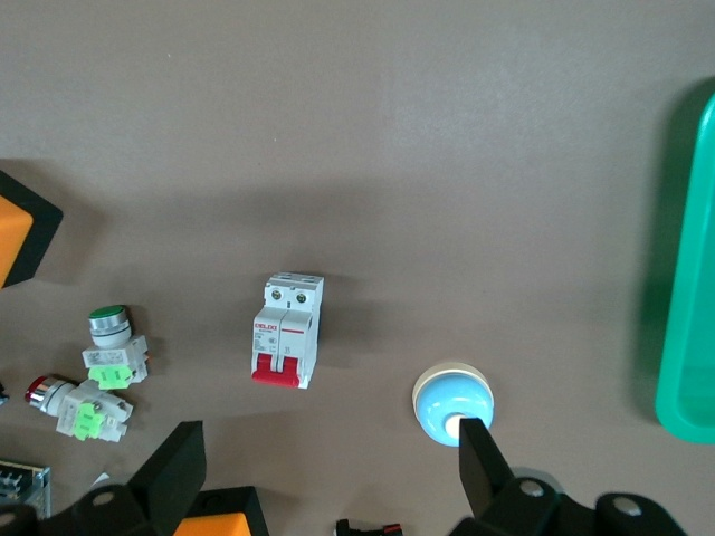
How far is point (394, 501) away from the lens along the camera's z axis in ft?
1.285

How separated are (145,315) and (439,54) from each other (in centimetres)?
30.7

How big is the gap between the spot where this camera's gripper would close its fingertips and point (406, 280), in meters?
0.186

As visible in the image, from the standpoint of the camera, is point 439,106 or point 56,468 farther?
point 56,468

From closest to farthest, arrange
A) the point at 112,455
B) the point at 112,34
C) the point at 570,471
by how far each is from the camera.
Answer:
1. the point at 112,34
2. the point at 570,471
3. the point at 112,455

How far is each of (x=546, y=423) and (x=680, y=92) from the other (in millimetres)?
265

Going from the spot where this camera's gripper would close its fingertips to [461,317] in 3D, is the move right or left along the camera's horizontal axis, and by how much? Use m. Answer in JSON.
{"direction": "right", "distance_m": 0.091}

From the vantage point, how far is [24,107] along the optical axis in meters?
0.324

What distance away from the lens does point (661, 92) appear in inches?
11.37

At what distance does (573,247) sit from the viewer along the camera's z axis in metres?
0.320

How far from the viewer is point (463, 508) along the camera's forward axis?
0.388m

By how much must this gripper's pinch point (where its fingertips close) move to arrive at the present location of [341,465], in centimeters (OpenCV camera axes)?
(-0.6, 11.5, 22.2)

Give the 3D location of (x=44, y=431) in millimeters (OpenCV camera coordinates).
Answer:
(-296, 152, 401)

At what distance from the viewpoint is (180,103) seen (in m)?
0.315

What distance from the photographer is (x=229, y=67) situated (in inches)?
12.05

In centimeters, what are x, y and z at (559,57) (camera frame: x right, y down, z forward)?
(13.4, -14.3, 28.9)

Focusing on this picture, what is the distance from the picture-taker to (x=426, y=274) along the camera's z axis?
1.097ft

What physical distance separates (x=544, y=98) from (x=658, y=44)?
7.7 centimetres

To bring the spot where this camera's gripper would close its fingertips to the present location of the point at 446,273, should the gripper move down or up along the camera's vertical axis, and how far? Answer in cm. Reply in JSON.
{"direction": "up", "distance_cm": 5.7}

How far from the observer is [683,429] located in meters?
0.317

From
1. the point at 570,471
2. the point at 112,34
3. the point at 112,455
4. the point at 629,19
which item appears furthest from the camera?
the point at 112,455

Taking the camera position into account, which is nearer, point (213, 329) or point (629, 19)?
point (629, 19)

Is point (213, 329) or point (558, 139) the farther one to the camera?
point (213, 329)

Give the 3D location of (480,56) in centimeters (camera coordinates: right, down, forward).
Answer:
(8.2, -14.5, 29.2)

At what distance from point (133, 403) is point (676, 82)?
49.2 centimetres

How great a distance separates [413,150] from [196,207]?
0.563 feet

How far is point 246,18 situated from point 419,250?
20.5 cm
